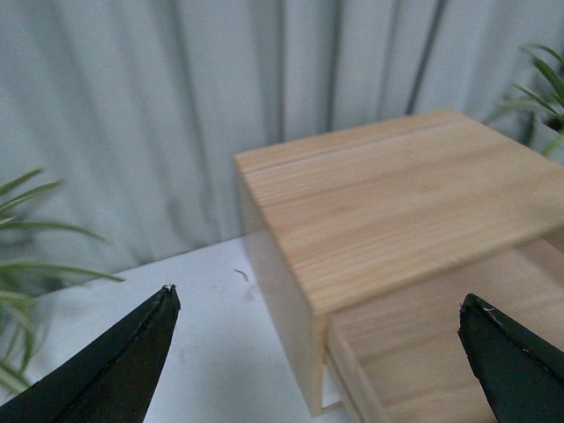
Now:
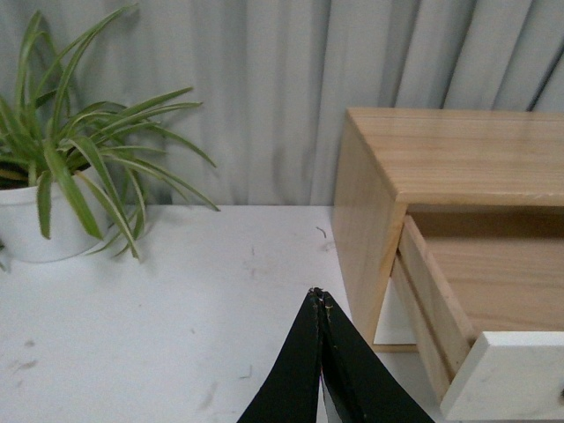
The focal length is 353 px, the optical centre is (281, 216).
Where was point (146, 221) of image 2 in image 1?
[38, 326]
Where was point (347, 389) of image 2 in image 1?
on the gripper
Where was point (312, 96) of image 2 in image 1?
[192, 143]
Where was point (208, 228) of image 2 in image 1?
[116, 309]
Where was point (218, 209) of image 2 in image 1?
[122, 278]
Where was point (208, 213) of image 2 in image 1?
[111, 288]
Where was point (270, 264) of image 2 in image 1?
[197, 337]
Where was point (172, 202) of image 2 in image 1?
[63, 285]
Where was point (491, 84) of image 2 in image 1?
[372, 94]
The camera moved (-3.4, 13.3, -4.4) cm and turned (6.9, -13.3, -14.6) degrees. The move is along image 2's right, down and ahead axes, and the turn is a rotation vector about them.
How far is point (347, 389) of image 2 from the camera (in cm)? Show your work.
Same point in image 1: it moves with the camera, so can't triangulate
Depth: about 6.6 cm
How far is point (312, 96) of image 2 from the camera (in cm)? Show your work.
Same point in image 1: (192, 143)
Lens distortion: small
Without the rotation = (192, 143) rotated by (-6.9, 13.3, 14.6) degrees = (291, 179)
Disparity in y = 179 - 96 = 83 px
Pixels from centre = 179 - 216 = -37 px
Depth = (focal length * move down - pixels from centre * move ahead) / disparity = (353 * 13.3 - (-37) * (-4.4)) / 83 = (4694.9 - 162.8) / 83 = 4532.1 / 83 = 54.6 cm
